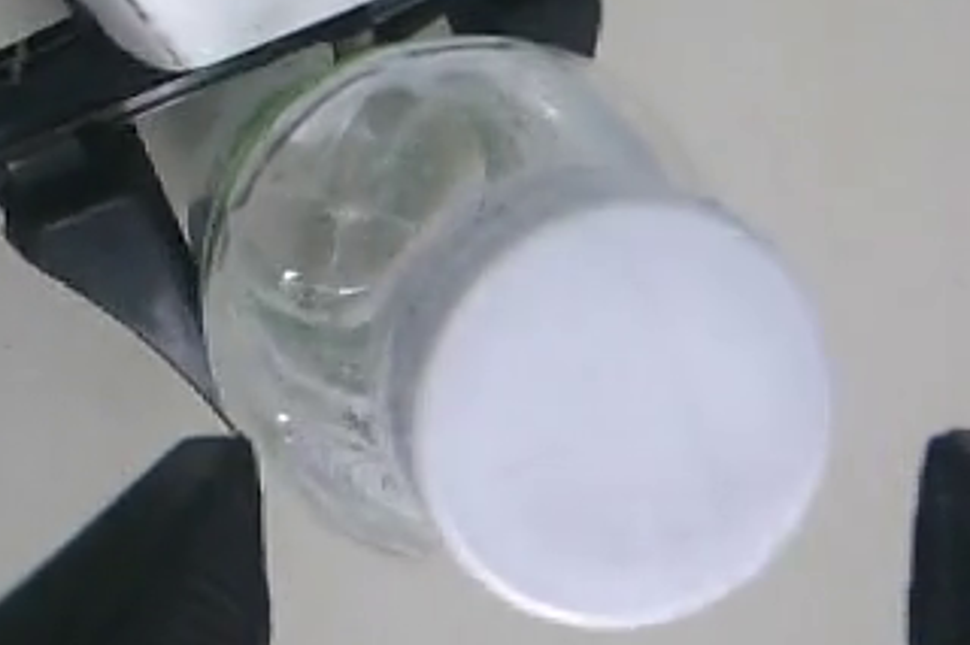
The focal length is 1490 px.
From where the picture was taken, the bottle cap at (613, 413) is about thirteen centimetres away.
